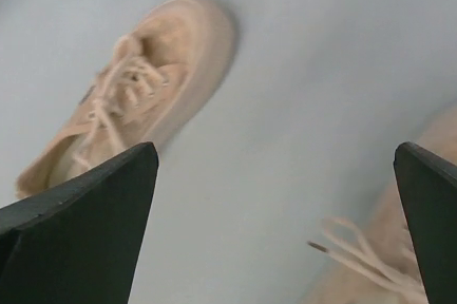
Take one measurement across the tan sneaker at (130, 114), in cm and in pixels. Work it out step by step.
Actual span ≈ 8.5 cm
Edge pixels: (95, 79), (160, 144)
Span in pixels = √((160 − 95)² + (144 − 79)²) = 92 px
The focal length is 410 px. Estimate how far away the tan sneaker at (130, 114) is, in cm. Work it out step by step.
Depth = focal length × actual span / span in pixels = 410 × 8.5 / 92 = 37.9 cm
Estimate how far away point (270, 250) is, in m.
0.36
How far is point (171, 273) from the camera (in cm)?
38.3
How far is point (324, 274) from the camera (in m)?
0.35
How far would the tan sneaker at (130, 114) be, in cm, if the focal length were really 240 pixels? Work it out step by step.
Depth = focal length × actual span / span in pixels = 240 × 8.5 / 92 = 22.2 cm
